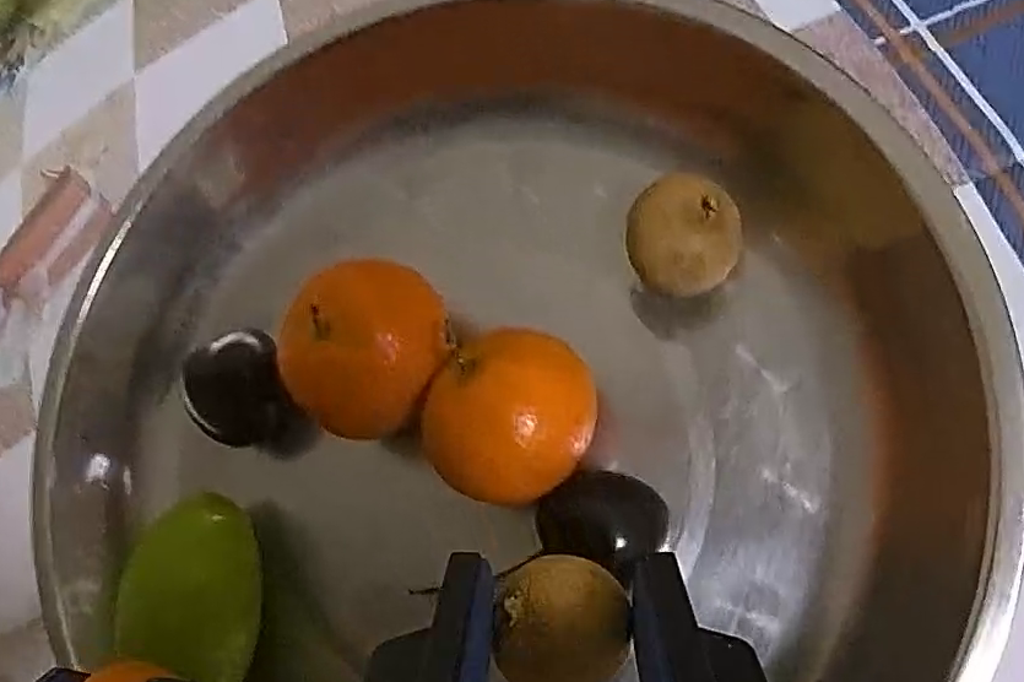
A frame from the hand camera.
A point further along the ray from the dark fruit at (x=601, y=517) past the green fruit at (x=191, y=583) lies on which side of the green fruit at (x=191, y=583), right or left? left
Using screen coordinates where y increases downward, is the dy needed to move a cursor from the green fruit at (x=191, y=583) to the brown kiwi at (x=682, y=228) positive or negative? negative
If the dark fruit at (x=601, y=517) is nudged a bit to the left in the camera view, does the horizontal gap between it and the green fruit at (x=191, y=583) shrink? yes
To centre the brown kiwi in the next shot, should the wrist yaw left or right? right
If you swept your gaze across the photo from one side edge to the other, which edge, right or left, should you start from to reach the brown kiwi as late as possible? left
